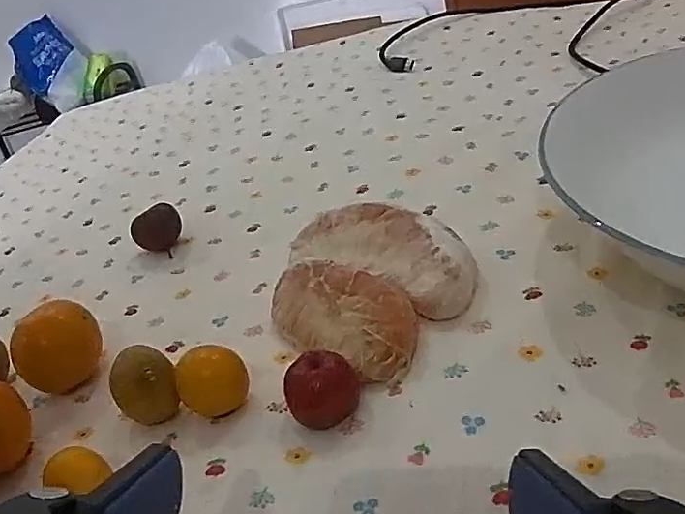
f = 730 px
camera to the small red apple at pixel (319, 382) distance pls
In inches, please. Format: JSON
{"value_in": 9}
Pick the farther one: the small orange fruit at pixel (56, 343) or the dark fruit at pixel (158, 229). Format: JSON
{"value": "dark fruit"}
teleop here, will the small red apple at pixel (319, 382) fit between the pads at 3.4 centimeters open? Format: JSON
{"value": true}
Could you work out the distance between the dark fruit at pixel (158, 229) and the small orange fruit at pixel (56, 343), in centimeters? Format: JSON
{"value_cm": 10}
